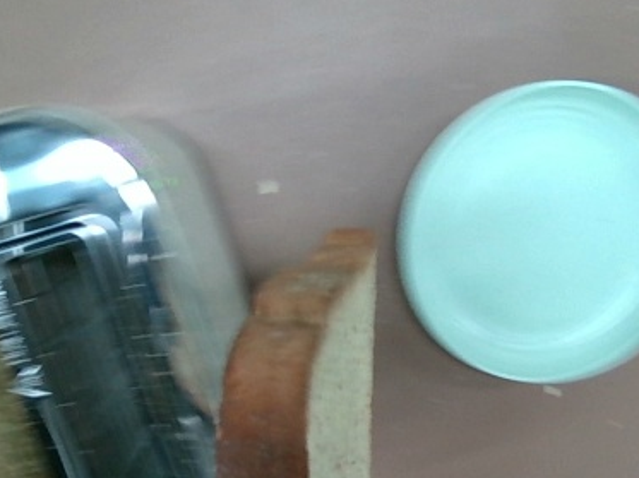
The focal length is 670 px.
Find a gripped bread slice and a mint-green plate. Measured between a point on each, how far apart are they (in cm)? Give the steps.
Gripped bread slice: at (295, 436), depth ≈ 12.2 cm
Mint-green plate: at (557, 221), depth ≈ 45.0 cm
Gap in the image plane ≈ 19.0 cm
Depth gap = 45.0 - 12.2 = 32.8 cm
Total distance = √(gap in the image plane² + depth gap²) = √(19.0² + 32.8²) = 37.9 cm
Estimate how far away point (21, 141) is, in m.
0.253
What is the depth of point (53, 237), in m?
0.264
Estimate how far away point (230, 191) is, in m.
0.442
